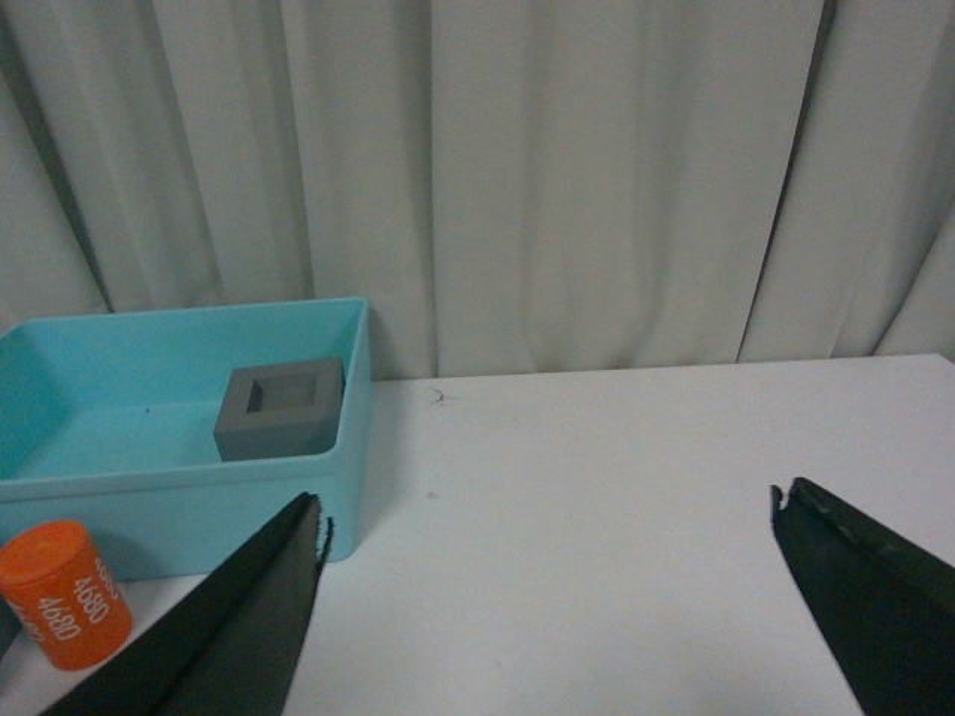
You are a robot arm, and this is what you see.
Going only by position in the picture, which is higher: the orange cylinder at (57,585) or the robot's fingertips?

the robot's fingertips

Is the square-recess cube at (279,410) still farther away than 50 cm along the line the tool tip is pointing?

no

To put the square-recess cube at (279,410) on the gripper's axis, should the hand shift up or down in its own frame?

down

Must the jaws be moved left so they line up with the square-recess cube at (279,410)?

yes

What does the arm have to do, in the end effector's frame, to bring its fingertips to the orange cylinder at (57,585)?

23.9 cm left; 19.6 cm down; 14.1 cm forward

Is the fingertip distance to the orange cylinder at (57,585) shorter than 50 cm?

yes

